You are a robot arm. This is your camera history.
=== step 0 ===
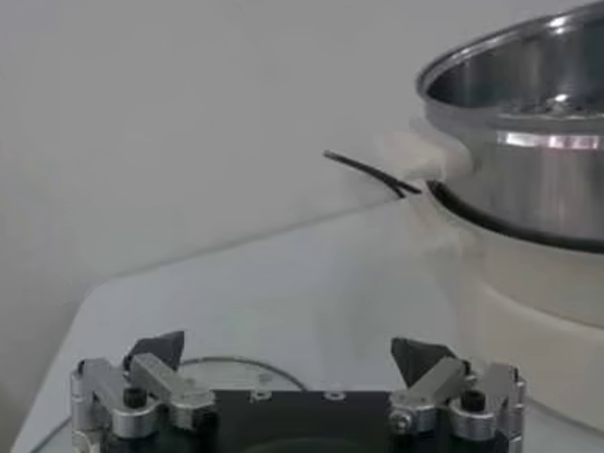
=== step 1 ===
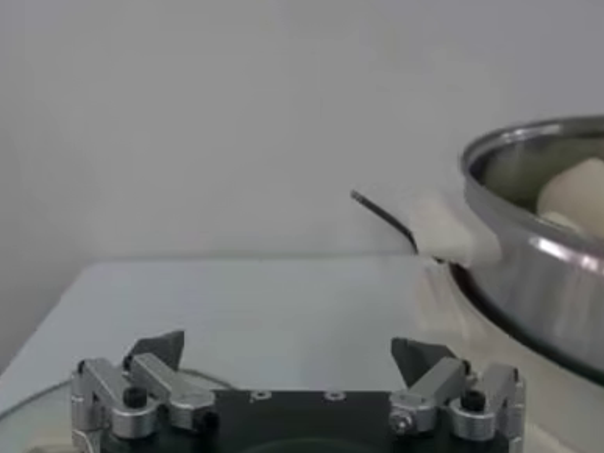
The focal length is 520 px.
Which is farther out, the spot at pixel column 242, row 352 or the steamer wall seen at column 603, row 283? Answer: The spot at pixel column 242, row 352 is the farther one.
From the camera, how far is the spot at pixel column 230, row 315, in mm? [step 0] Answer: The depth is 577 mm.
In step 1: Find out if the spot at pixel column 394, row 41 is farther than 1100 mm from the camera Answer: no
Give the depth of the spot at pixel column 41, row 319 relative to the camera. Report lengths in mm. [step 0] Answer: Its depth is about 723 mm.
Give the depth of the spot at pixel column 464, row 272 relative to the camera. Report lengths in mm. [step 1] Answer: I'd say 350 mm.
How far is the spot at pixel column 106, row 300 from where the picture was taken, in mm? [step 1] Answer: Roughly 624 mm from the viewpoint.
